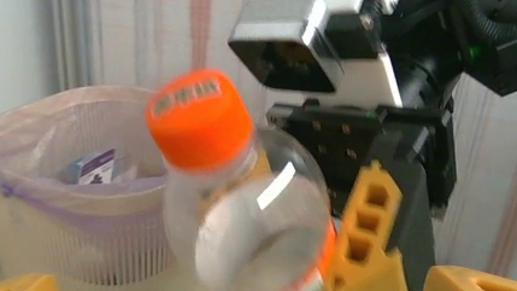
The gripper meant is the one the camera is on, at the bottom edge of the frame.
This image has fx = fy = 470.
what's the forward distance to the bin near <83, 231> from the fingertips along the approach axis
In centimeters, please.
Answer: Approximately 25 cm
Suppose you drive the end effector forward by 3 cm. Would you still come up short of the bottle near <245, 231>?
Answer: Yes
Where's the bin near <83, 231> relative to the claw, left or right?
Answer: Left
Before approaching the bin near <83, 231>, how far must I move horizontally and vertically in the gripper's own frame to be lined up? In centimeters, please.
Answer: 13 cm left, 19 cm down
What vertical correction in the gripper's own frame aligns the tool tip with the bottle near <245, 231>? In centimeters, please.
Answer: 3 cm down
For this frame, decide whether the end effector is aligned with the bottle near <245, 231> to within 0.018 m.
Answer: No
